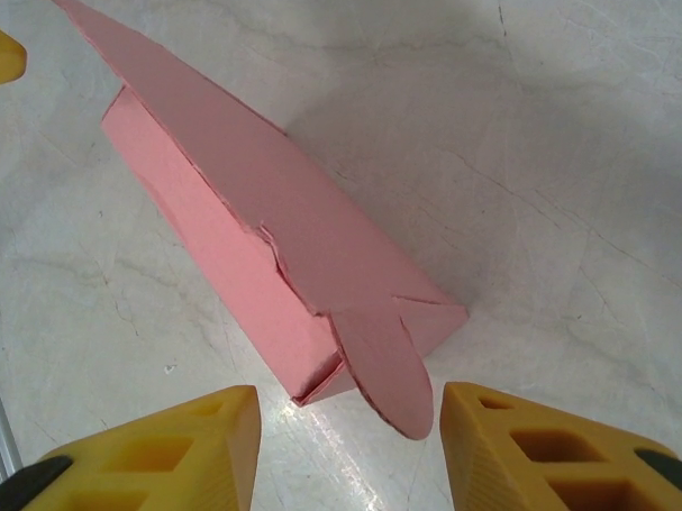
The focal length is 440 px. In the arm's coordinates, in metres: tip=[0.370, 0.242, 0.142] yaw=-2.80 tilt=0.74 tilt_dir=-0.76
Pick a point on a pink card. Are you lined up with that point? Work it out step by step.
Pink card: at (336, 308)
Where the gripper would land if it went straight down: (452, 362)
Offset right in the image: about -0.001 m
Offset up in the image: about 0.022 m
Image right, in the arm's axes = (cos(yaw), sin(yaw)) = (cos(-2.80), sin(-2.80)) = (-0.942, -0.335)
Image up, in the arm's axes = (-sin(yaw), cos(yaw)) = (0.335, -0.942)
Move = offset right * image right + offset up * image up = -0.001 * (-0.942, -0.335) + 0.022 * (0.335, -0.942) = (0.008, -0.020) m
Goal = tip + move = (0.370, 0.242) + (0.008, -0.020) = (0.378, 0.222) m
Distance to move = sqrt(0.008^2 + (-0.020)^2) = 0.022 m
Lined up (within 0.02 m)? 0.022 >= 0.02, so no
